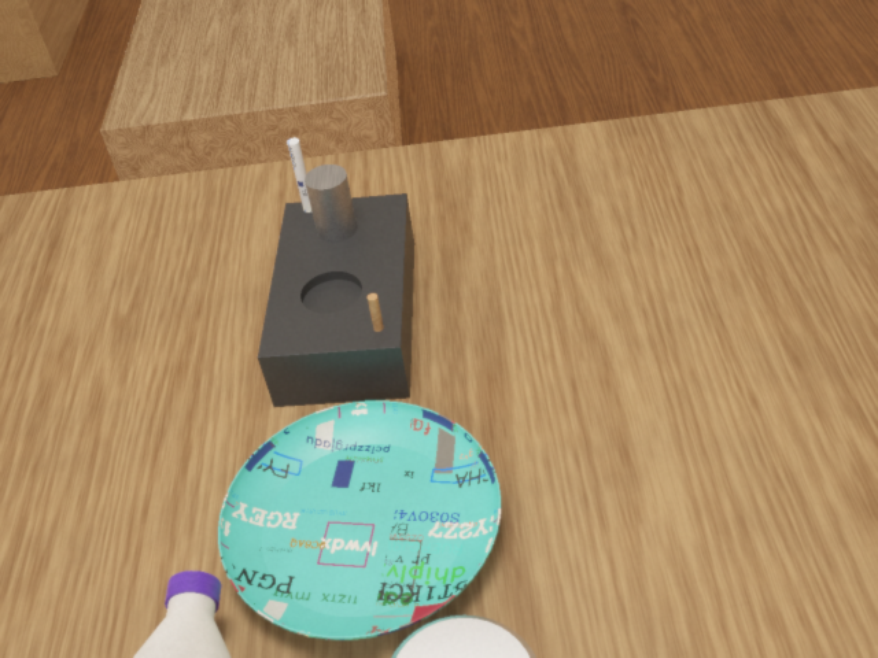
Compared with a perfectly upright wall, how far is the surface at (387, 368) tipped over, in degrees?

Approx. 0 deg

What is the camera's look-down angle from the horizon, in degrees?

Approx. 44 deg

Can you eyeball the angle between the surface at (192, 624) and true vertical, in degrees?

Approx. 54 deg

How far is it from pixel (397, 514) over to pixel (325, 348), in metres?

Approx. 0.124 m

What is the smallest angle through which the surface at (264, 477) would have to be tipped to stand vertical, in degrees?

Approx. 59 deg

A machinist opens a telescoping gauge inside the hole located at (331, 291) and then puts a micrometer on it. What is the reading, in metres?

Approx. 0.045 m

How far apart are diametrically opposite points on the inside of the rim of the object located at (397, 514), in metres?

Approx. 0.173 m

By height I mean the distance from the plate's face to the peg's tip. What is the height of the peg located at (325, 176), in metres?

Approx. 0.050 m

